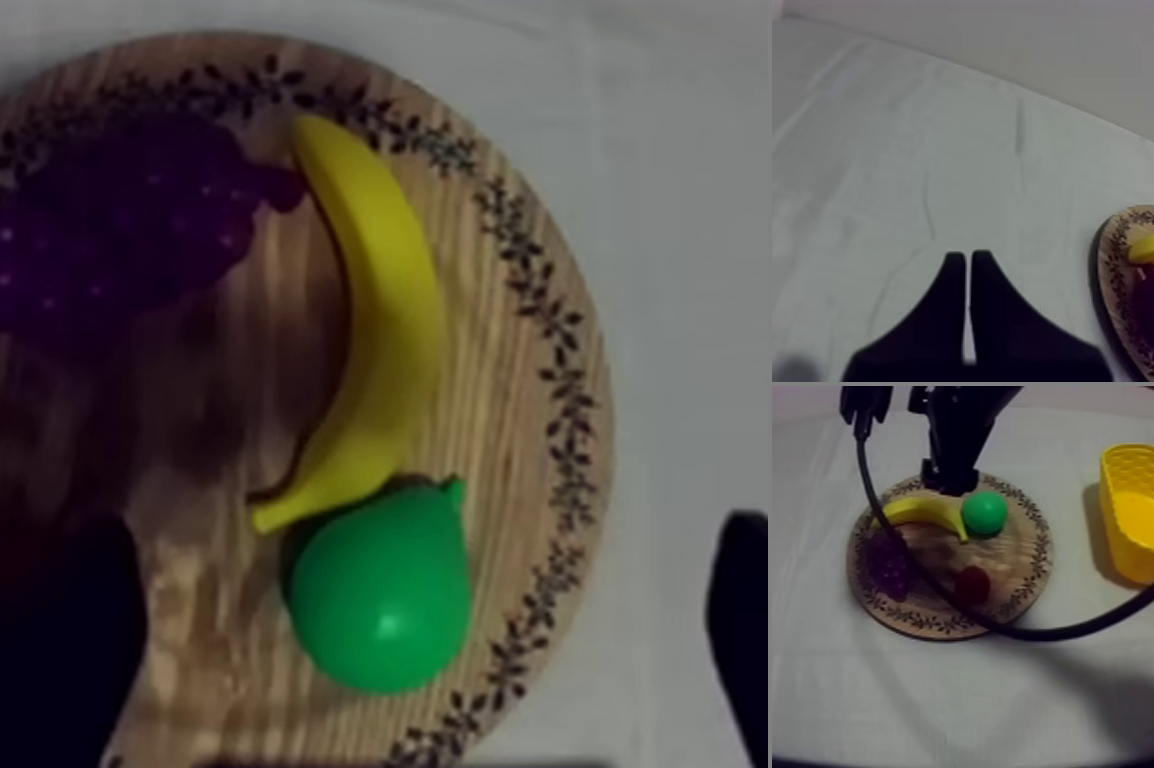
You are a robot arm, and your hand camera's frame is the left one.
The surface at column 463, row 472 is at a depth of 35.2 cm.
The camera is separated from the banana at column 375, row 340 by 30.7 cm.
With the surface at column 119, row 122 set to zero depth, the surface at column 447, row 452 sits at 5.2 cm.
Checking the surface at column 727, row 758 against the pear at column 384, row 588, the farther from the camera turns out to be the surface at column 727, row 758.
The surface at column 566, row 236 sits 36.7 cm from the camera.
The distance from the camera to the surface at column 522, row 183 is 35.1 cm.
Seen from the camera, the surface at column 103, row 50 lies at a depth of 29.3 cm.
